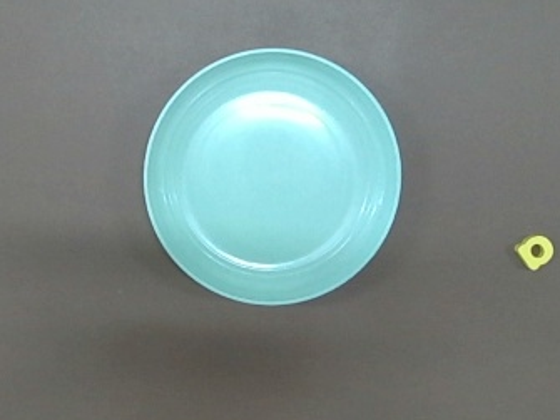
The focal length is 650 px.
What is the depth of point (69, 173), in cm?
52.7
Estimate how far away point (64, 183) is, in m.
0.529
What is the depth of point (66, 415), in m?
0.557
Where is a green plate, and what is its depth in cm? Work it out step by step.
Location: (273, 159)
Endpoints: (144, 176), (400, 176)
Size in pixels = 400 - 144 = 256 px
Physical size: about 19.6 cm
Distance = focal length * physical size / size in pixels = 650 * 19.6 / 256 = 49.8 cm
